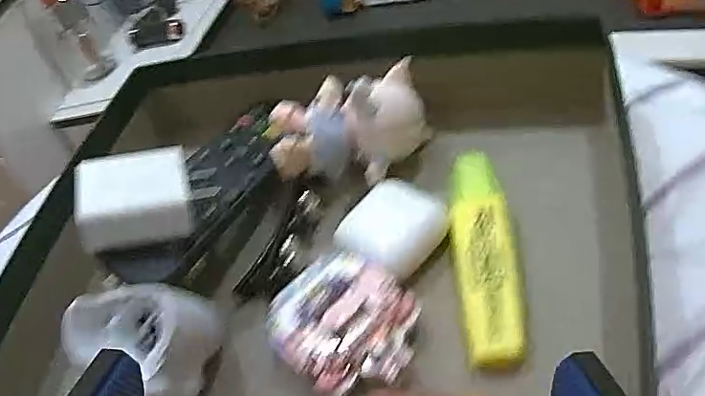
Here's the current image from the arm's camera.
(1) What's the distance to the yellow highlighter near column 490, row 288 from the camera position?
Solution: 22.3 centimeters.
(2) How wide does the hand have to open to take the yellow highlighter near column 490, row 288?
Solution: 2.6 centimeters.
